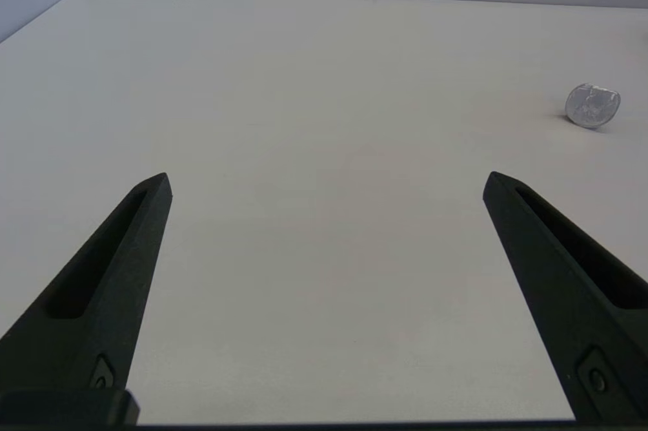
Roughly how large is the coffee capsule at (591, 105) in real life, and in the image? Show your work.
Physical size ≈ 3.3 cm
Edge pixels: (584, 128), (598, 86)
Size in pixels = √((598 - 584)² + (128 - 86)²) = 44 px
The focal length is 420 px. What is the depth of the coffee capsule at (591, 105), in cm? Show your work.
Distance from the camera = focal length × physical size / size in pixels = 420 × 3.3 / 44 = 31.5 cm
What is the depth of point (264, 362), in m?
0.184
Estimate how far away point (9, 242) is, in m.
0.232
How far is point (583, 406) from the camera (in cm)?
7.9
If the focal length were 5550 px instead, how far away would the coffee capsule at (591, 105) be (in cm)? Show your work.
Distance from the camera = focal length × physical size / size in pixels = 5550 × 3.3 / 44 = 416.2 cm
